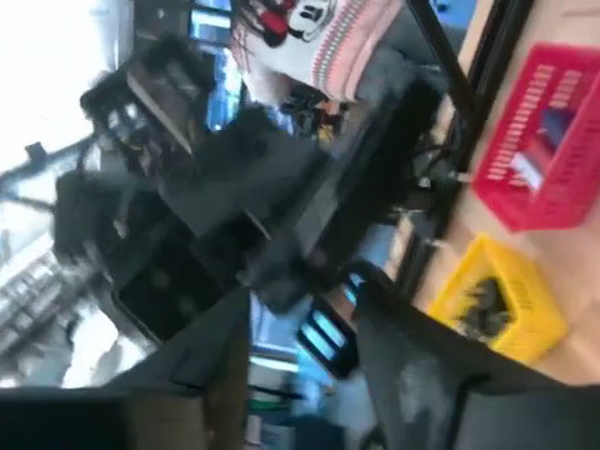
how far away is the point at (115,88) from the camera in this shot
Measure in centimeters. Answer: 17.0
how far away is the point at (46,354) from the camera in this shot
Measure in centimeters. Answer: 354.7
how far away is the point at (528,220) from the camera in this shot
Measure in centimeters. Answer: 36.2
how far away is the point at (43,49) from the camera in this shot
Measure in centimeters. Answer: 319.7
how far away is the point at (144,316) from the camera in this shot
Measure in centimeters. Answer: 17.5
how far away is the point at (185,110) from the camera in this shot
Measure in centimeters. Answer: 17.3
